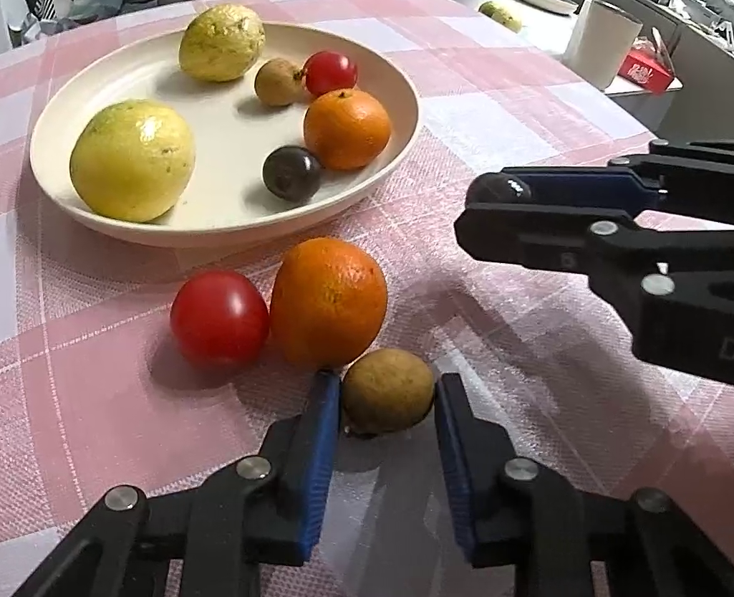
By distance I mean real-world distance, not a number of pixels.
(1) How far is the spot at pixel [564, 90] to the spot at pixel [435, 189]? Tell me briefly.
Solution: Roughly 20.2 cm in a straight line.
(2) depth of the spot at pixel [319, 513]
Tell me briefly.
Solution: Close to 7.9 cm.
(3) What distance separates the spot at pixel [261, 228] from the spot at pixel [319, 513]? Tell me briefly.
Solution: ~8.7 cm
